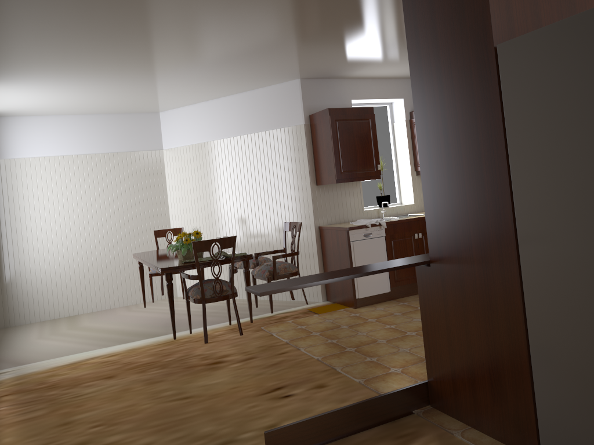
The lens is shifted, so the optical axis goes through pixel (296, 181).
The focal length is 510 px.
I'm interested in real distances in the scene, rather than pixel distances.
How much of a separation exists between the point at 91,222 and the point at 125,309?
115cm

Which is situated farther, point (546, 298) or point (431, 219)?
point (431, 219)

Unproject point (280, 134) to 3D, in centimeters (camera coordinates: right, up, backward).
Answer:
(-19, 53, -577)

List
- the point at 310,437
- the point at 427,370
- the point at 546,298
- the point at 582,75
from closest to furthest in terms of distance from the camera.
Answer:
1. the point at 582,75
2. the point at 546,298
3. the point at 310,437
4. the point at 427,370

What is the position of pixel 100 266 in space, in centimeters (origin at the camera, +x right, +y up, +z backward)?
(-245, -105, -638)

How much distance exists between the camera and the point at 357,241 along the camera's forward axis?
511 cm

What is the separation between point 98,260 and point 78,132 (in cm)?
161

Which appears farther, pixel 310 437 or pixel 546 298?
pixel 310 437

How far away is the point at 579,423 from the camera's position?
1948mm

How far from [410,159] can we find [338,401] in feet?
12.3

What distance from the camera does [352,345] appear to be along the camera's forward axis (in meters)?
3.93

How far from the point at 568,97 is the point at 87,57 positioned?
3480 mm

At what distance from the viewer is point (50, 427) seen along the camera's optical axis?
3.00 meters

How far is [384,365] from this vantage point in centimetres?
343

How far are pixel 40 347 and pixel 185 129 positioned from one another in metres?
2.99

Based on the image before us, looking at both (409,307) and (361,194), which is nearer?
(409,307)

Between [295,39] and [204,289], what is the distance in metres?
2.09

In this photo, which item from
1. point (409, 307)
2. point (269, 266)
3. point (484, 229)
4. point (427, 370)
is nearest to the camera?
point (484, 229)

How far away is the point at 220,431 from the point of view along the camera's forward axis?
2.73 meters

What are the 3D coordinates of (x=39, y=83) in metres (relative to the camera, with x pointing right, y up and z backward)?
(-2.36, 0.90, -4.70)

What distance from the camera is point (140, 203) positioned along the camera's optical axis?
6625 mm

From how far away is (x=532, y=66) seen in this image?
2.00 m

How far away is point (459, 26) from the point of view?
233 cm
